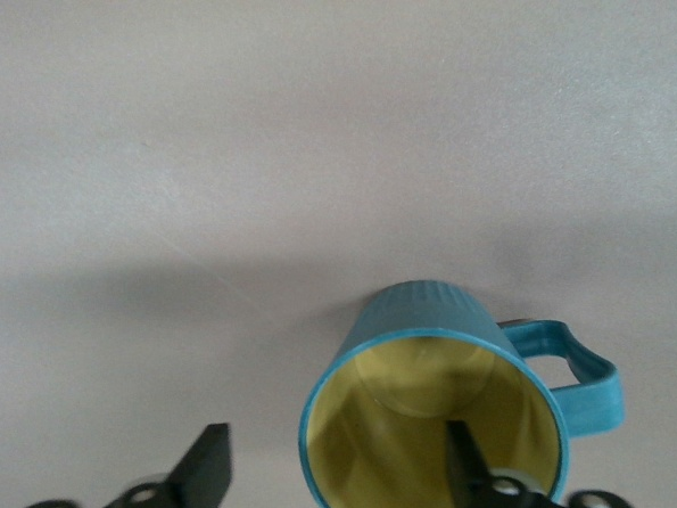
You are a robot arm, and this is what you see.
the teal cup near <430, 381> separation from fingertips - 6.7 centimetres
